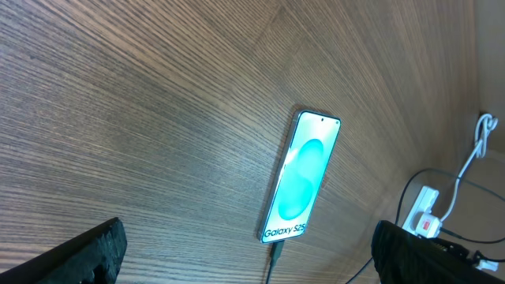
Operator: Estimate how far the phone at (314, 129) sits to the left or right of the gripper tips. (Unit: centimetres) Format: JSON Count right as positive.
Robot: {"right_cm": 6.2}
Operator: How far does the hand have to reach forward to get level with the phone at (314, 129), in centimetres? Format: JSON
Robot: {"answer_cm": 16.6}
